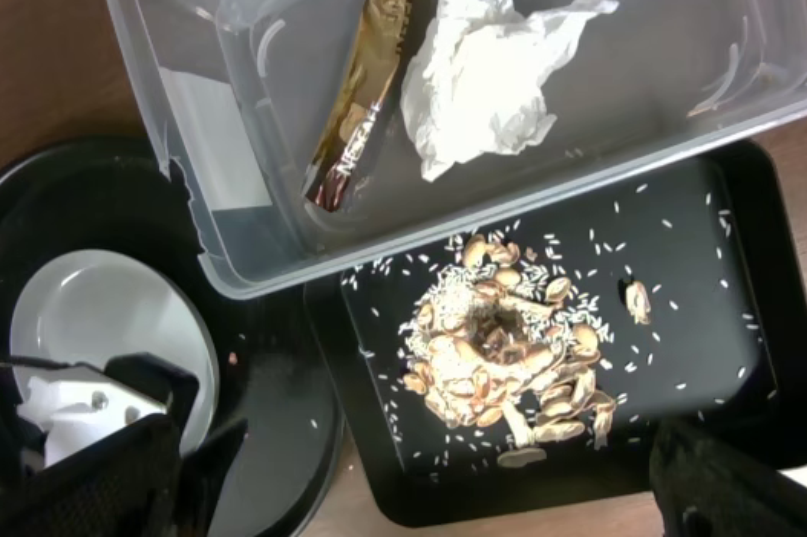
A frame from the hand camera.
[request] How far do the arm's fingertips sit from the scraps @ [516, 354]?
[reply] The Euclidean distance from the gripper fingertips to the scraps @ [516, 354] is 24.1 centimetres.
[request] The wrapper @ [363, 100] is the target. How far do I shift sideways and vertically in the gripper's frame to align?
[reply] The alignment correction needed for the wrapper @ [363, 100] in the gripper's own frame is 3.1 centimetres to the left and 3.4 centimetres up.
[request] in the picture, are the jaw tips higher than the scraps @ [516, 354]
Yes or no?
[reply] No.
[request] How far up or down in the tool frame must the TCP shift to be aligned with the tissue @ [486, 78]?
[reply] The gripper's vertical error to the tissue @ [486, 78], expressed in its own frame, is 5.1 centimetres up.
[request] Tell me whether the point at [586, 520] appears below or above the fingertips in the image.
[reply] In the image, the point at [586, 520] is below the fingertips.
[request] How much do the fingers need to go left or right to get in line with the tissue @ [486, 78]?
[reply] The side offset from the fingertips to the tissue @ [486, 78] works out to 3.6 centimetres to the right.
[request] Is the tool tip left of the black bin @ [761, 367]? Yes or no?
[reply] yes
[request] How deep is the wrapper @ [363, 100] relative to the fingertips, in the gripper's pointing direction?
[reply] Measured along the approach axis, the fingertips are short of the wrapper @ [363, 100] by 24.3 centimetres.
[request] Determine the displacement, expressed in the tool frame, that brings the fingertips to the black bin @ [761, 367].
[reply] In the gripper frame, the offset from the fingertips to the black bin @ [761, 367] is 21.1 centimetres to the right, 11.3 centimetres down and 17.4 centimetres forward.
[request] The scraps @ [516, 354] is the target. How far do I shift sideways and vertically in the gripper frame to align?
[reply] The sideways and vertical offset from the gripper's axis to the scraps @ [516, 354] is 6.7 centimetres to the right and 12.0 centimetres down.
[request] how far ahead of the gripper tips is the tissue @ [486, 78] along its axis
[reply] The fingertips would draw level with the tissue @ [486, 78] after a forward move of 19.2 centimetres.
